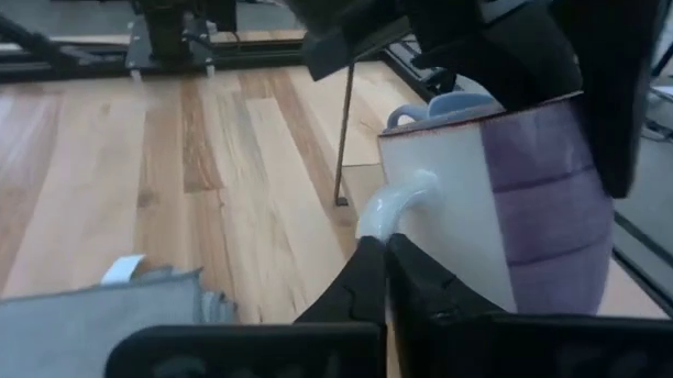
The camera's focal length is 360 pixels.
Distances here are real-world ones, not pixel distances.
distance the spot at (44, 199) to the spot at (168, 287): 18.3 cm.
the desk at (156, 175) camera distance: 38.2 cm.
